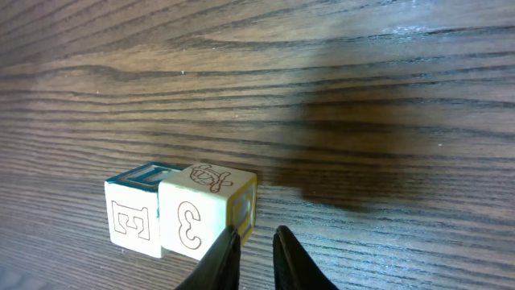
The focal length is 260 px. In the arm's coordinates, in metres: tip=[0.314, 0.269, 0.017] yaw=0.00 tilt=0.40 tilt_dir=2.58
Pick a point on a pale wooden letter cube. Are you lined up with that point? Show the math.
Pale wooden letter cube: at (208, 193)
Where the gripper would land: (274, 209)
Gap right in the picture: about -0.017 m
Gap up in the picture: about 0.016 m
Picture right, in the arm's axes = (cos(yaw), sin(yaw)) = (cos(0.00), sin(0.00)) = (1.000, 0.000)
Picture up, in the arm's axes = (-sin(yaw), cos(yaw)) = (0.000, 1.000)
Move = gap right * picture right + gap up * picture up = -0.017 * (1.000, 0.000) + 0.016 * (0.000, 1.000) = (-0.017, 0.016) m
Target = tip + move = (0.314, 0.269) + (-0.017, 0.016) = (0.297, 0.285) m
Distance to move = sqrt((-0.017)^2 + 0.016^2) = 0.023 m
Lined up (within 0.02 m)? 0.023 >= 0.02, so no
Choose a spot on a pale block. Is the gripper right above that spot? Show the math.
Pale block: at (131, 188)
Where the gripper would land: (274, 209)
Gap right in the picture: about -0.053 m
Gap up in the picture: about 0.013 m
Picture right, in the arm's axes = (cos(yaw), sin(yaw)) = (cos(0.00), sin(0.00)) = (1.000, 0.000)
Picture up, in the arm's axes = (-sin(yaw), cos(yaw)) = (0.000, 1.000)
Move = gap right * picture right + gap up * picture up = -0.053 * (1.000, 0.000) + 0.013 * (0.000, 1.000) = (-0.053, 0.013) m
Target = tip + move = (0.314, 0.269) + (-0.053, 0.013) = (0.261, 0.282) m
Distance to move = sqrt((-0.053)^2 + 0.013^2) = 0.055 m
Lined up (within 0.02 m)? 0.055 >= 0.02, so no
